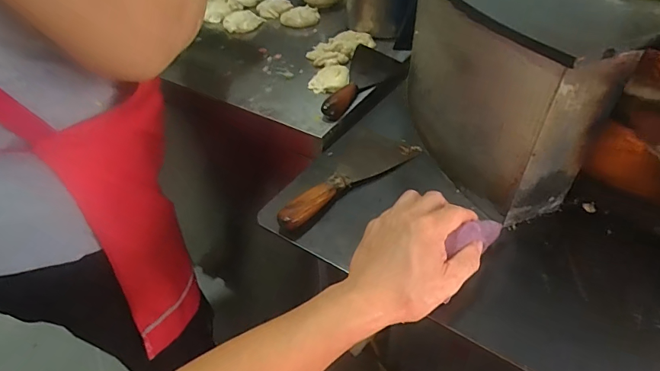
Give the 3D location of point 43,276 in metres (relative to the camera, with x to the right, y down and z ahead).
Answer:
(-0.326, 0.105, 0.495)

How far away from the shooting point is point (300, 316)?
1.141 feet

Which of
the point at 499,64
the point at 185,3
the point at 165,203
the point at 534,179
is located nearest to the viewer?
the point at 499,64

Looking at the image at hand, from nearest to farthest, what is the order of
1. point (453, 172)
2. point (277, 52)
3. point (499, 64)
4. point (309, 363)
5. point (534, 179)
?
point (309, 363)
point (499, 64)
point (534, 179)
point (453, 172)
point (277, 52)

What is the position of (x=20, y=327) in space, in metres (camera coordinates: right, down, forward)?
(-0.824, 0.382, 1.156)

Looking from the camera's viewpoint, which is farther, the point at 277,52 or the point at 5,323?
the point at 5,323

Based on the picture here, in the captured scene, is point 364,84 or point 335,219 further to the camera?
point 364,84

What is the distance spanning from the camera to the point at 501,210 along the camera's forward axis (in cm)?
43.9

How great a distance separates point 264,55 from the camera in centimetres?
71.1

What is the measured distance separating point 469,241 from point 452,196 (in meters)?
0.11

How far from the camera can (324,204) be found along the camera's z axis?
0.47 meters

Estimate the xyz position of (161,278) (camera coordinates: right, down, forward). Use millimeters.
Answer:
(-245, 137, 625)

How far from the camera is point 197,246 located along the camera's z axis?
1263mm

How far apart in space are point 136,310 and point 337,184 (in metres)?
0.34

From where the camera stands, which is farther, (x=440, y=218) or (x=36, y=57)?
(x=36, y=57)

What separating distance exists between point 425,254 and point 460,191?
0.16 meters

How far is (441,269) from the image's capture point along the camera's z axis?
1.183 ft

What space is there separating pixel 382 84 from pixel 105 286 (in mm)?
471

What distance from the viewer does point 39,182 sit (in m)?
0.44

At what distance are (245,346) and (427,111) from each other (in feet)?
1.13

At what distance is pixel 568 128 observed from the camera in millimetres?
366

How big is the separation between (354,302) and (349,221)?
5.58 inches

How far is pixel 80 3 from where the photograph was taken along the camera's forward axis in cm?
36.2
